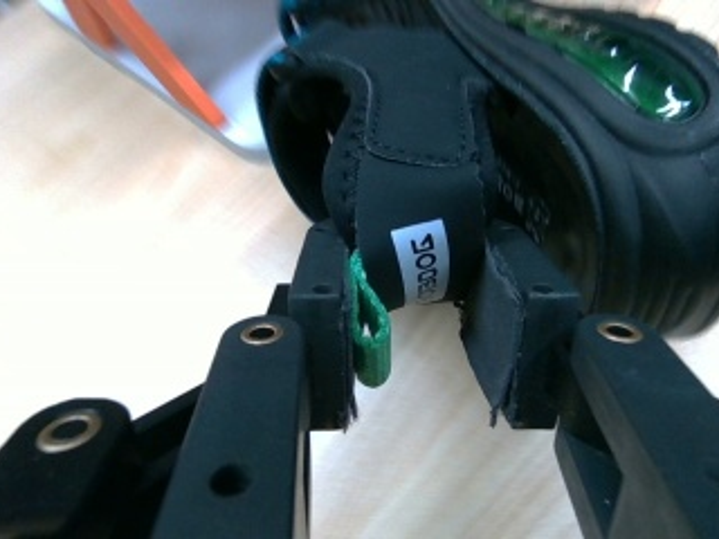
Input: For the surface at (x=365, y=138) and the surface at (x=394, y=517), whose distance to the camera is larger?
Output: The surface at (x=394, y=517).
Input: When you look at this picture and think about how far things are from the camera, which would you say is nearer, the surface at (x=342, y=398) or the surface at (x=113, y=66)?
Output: The surface at (x=342, y=398).
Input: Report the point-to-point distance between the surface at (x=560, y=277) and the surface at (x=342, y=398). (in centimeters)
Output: 4.3 cm.
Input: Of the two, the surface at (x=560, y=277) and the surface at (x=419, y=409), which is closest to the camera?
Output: The surface at (x=560, y=277).
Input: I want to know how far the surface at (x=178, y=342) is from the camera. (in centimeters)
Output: 19.6 cm.
